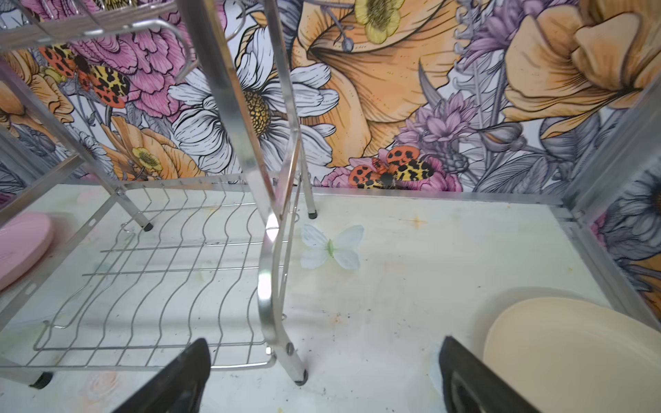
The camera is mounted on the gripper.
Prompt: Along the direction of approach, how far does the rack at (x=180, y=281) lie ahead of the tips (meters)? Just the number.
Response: 0.209

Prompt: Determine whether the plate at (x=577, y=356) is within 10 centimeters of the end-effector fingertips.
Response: no

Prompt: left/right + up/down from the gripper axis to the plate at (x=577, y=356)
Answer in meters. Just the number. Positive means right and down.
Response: (0.251, 0.127)

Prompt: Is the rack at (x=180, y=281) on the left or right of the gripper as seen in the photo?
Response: left

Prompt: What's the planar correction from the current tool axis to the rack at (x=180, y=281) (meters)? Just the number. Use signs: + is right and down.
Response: (-0.211, 0.146)

